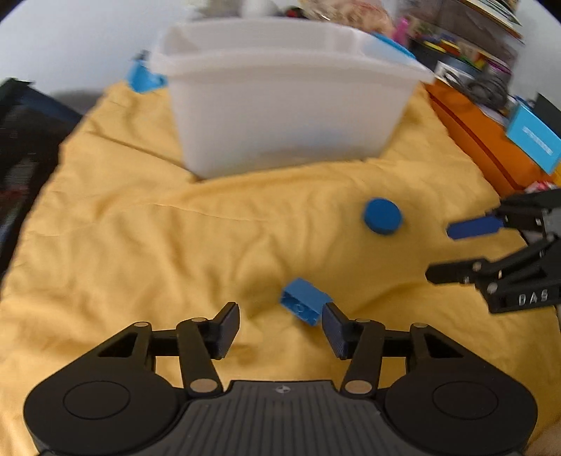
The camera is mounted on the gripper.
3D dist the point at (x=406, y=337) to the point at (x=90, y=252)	23.1 cm
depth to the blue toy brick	16.5 cm
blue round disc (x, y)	(x=382, y=216)
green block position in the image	green block not visible
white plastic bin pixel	(x=281, y=105)
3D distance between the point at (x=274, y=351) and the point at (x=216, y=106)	18.0 cm
